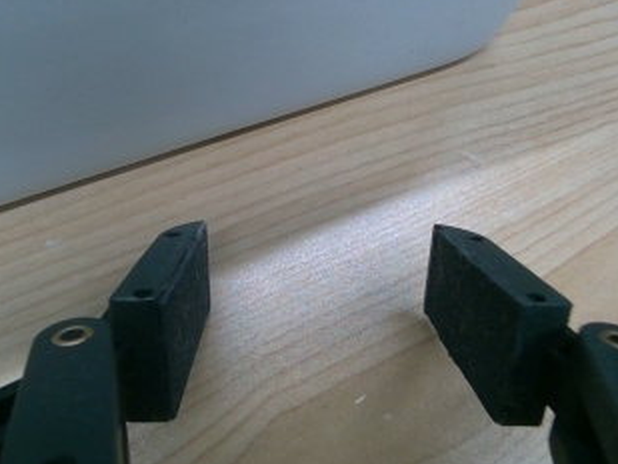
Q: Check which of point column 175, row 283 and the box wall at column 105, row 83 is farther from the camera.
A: box wall at column 105, row 83
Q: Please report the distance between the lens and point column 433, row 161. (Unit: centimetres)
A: 14.0
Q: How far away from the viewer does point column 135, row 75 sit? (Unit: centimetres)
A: 9.6
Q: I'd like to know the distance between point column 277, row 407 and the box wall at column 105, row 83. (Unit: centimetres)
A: 8.2
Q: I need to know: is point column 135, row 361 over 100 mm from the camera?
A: No.
